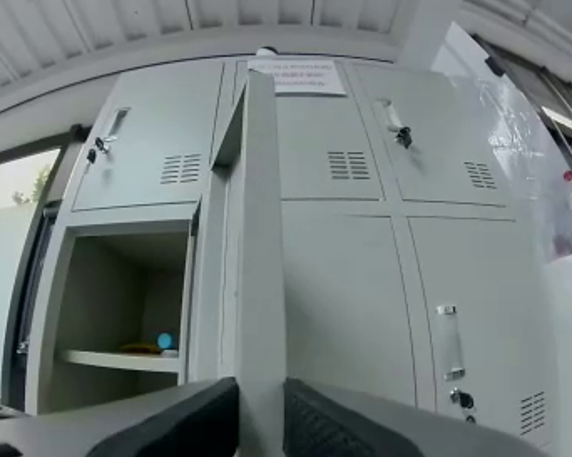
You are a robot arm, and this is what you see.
1. Now determine: the door at pixel (258,267) or the spot at pixel (422,47), which is farther from the camera?
spot at pixel (422,47)
2. what is distance of the spot at pixel (148,405) to the camera
Answer in inches.
2.6
3. Looking at this photo, what's the depth of the spot at pixel (161,226), in inches?
14.9
4. Is the spot at pixel (295,106) in excess of 8 inches from the lens? (Y/N)
Y
5. Is the spot at pixel (345,365) nearer the camera than the spot at pixel (444,282) is? (Y/N)
Y
6. What is the distance between the camera and the spot at pixel (234,390), in inches?
3.6
